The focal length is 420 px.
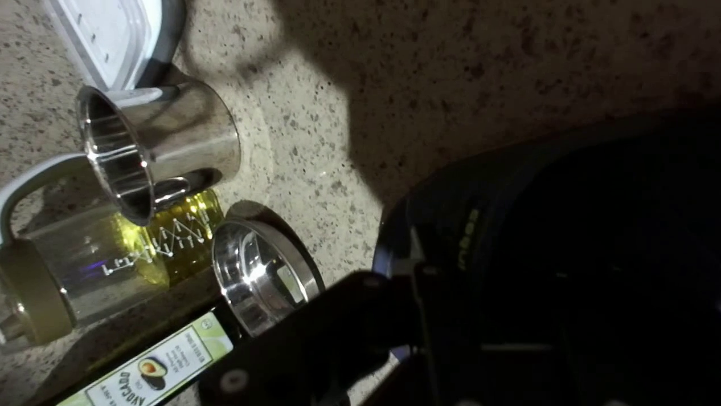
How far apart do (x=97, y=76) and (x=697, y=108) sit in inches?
20.20

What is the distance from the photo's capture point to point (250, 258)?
385mm

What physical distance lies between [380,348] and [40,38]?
0.511 m

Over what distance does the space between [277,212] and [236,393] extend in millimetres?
263

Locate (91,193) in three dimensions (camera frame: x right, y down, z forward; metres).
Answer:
(-0.271, -0.010, 0.423)

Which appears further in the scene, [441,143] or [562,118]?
[441,143]

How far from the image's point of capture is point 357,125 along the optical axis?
0.253 m

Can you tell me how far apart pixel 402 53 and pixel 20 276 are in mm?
309

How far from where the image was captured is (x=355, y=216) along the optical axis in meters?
0.283

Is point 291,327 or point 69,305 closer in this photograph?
point 291,327

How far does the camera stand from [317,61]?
0.254 m

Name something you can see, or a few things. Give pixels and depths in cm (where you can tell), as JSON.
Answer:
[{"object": "dark bottle", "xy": [168, 357], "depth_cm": 36.8}, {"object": "navy-black slipper", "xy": [450, 209]}]

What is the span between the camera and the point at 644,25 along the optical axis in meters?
0.152

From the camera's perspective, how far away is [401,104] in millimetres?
227

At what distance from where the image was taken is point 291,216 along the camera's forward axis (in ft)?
1.083

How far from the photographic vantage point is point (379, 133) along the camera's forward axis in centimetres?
24.5

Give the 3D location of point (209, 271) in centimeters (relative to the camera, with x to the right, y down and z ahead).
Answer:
(-16.9, 7.7, 46.7)

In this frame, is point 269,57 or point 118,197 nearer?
point 269,57
